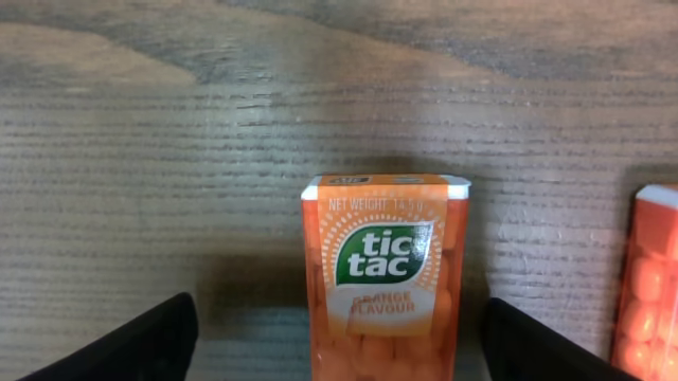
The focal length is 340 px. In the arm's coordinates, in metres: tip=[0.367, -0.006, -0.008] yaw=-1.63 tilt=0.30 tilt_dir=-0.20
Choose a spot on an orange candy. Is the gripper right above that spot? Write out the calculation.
Orange candy: pixel (639, 318)
Going straight down, the gripper lands at: (332, 318)
Gap right in the image ~ 0.080 m
Gap up in the image ~ 0.005 m
Image right, in the arm's axes = (cos(yaw), sin(yaw)) = (cos(-1.63), sin(-1.63)) = (-0.059, -0.998)
Image up, in the arm's axes = (-sin(yaw), cos(yaw)) = (0.998, -0.059)
Move = gap right * image right + gap up * image up = 0.080 * (-0.059, -0.998) + 0.005 * (0.998, -0.059) = (0.000, -0.080) m
New position = tip + move = (0.367, -0.006) + (0.000, -0.080) = (0.367, -0.086) m
Length of the move = sqrt(0.000**2 + (-0.080)**2) = 0.080 m
Lined up (within 0.02 m)? 0.080 >= 0.02, so no
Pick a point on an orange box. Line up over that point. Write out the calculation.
Orange box: pixel (385, 220)
Going straight down, the gripper lands at: (332, 318)
Gap right in the image ~ 0.012 m
Gap up in the image ~ 0.032 m
Image right, in the arm's axes = (cos(yaw), sin(yaw)) = (cos(-1.63), sin(-1.63)) = (-0.059, -0.998)
Image up, in the arm's axes = (-sin(yaw), cos(yaw)) = (0.998, -0.059)
Move = gap right * image right + gap up * image up = 0.012 * (-0.059, -0.998) + 0.032 * (0.998, -0.059) = (0.031, -0.014) m
New position = tip + move = (0.367, -0.006) + (0.031, -0.014) = (0.398, -0.020) m
Length of the move = sqrt(0.031**2 + (-0.014)**2) = 0.034 m
Lined up before the move (within 0.02 m)? 0.034 >= 0.02, so no
